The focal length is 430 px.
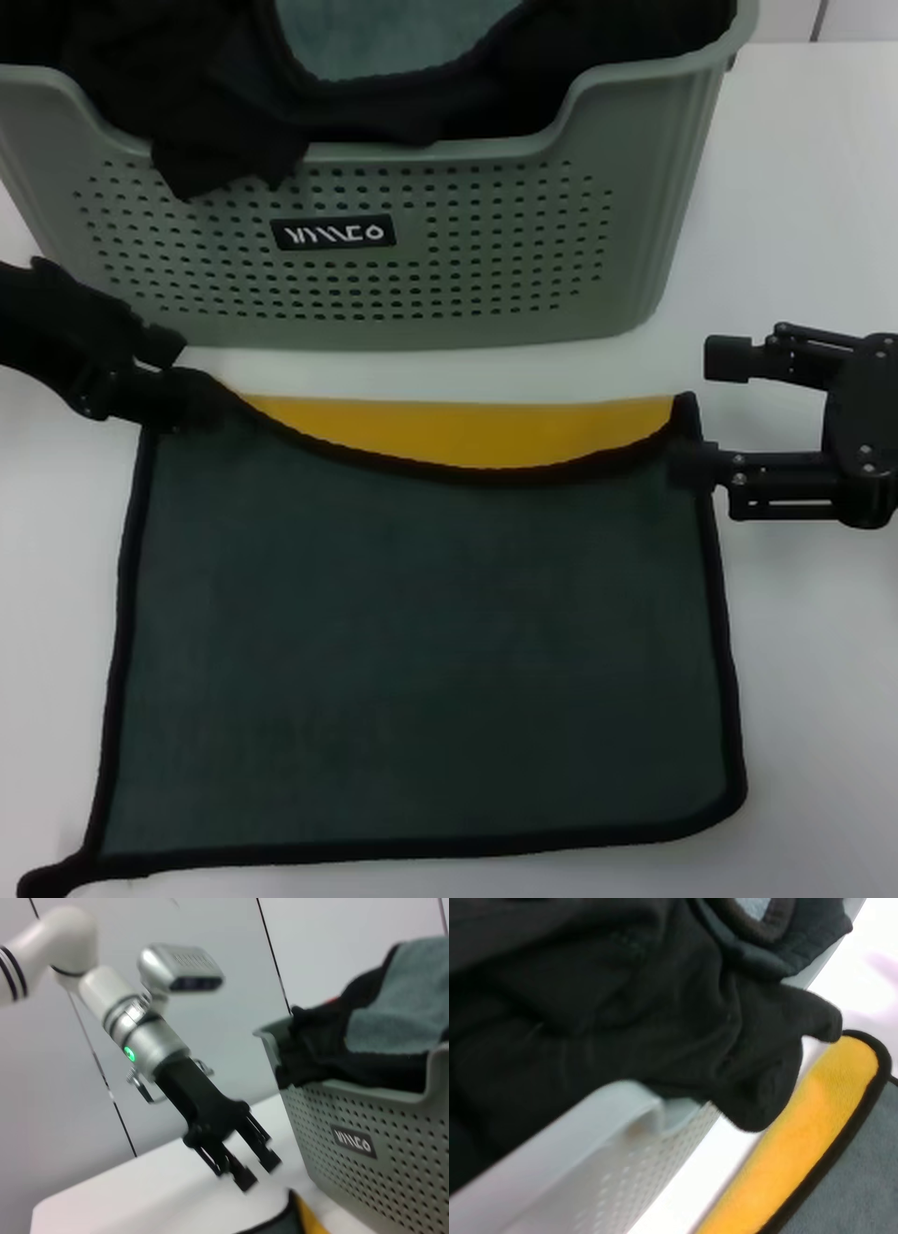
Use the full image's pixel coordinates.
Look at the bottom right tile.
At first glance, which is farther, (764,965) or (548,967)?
(764,965)

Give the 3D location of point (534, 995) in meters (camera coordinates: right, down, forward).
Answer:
(-0.030, -0.016, 0.096)

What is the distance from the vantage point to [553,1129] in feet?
0.265

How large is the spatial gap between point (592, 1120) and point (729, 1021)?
0.170ft

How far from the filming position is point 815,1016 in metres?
0.140

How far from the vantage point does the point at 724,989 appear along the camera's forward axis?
0.127 m

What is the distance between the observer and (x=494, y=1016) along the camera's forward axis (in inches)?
3.92

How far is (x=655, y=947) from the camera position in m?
0.112

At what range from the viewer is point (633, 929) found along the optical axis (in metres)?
0.107

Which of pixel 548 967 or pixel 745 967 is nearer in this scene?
pixel 548 967

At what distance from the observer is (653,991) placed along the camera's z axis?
4.41 inches

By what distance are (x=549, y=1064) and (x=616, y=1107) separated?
23mm

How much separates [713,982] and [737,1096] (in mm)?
34

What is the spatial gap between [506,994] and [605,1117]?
0.128 feet

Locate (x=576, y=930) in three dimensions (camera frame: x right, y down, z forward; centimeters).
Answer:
(-2.1, -3.2, 9.9)

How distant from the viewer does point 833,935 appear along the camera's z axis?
0.175 meters
